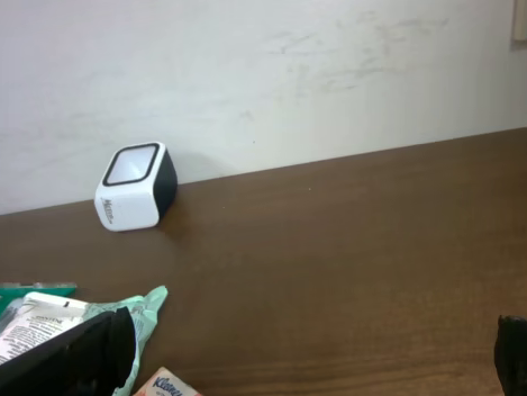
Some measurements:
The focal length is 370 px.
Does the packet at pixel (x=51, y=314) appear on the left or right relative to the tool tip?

Left

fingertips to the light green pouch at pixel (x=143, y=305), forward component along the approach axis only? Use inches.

Approx. 8.4 in

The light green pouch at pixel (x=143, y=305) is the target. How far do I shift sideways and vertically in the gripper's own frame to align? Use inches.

6.5 in to the left, then 6.9 in down

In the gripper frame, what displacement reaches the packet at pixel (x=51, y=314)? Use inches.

9.4 in to the left, then 6.5 in down, then 7.4 in forward

